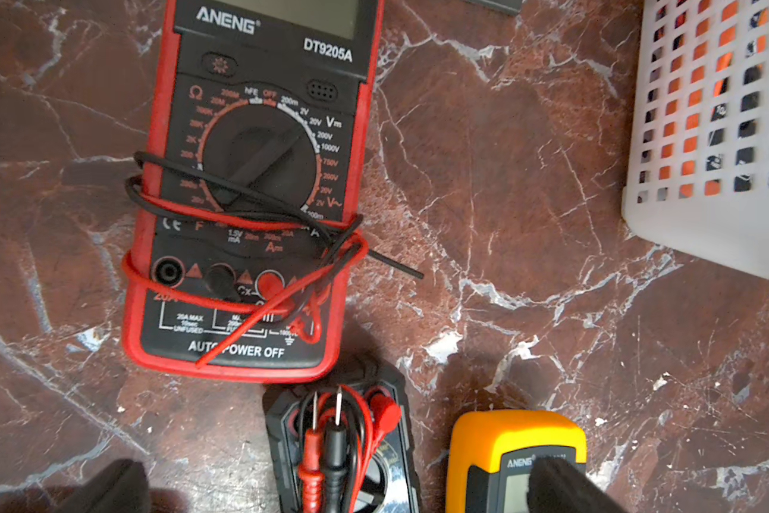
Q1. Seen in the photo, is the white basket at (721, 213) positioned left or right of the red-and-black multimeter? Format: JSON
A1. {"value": "right"}

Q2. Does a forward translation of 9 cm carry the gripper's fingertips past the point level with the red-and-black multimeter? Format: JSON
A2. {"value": false}

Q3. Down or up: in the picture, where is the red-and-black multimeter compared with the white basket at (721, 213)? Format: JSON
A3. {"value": "up"}

